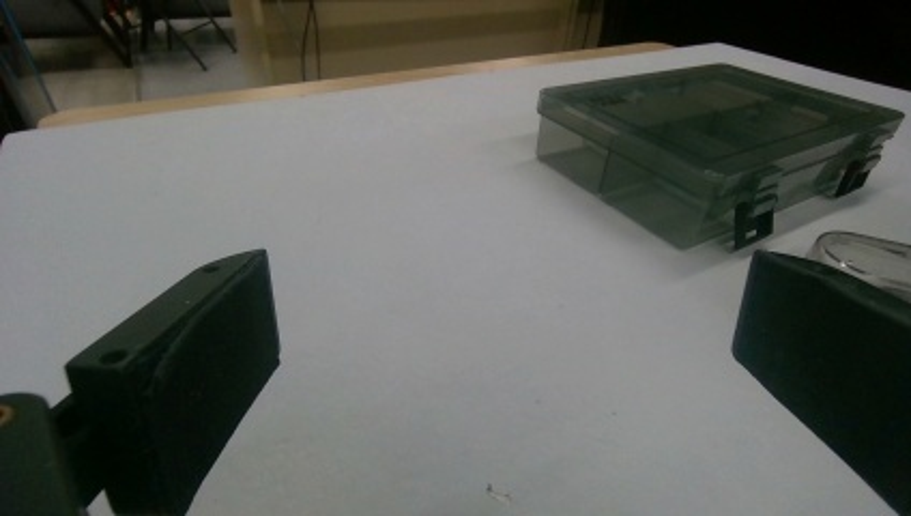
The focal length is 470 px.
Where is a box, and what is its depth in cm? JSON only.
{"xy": [703, 145], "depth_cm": 25.2}
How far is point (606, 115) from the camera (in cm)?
27.2
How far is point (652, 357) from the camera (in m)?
0.184
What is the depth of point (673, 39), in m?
1.282
